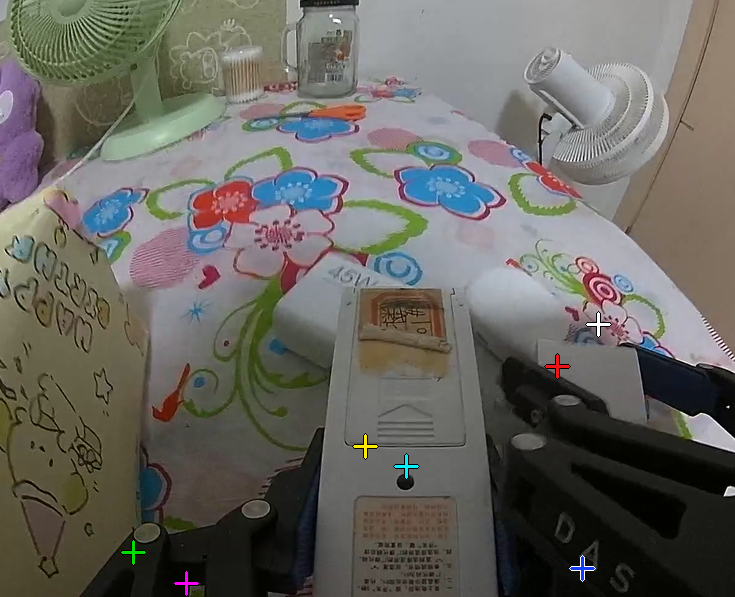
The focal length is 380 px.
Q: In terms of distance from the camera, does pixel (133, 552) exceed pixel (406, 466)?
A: no
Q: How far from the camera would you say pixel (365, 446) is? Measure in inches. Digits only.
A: 3.5
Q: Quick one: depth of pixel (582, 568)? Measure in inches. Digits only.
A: 1.8
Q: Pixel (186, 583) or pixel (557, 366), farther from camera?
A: pixel (557, 366)
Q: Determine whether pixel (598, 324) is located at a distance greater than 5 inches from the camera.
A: yes
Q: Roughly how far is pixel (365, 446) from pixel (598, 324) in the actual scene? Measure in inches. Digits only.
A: 6.3
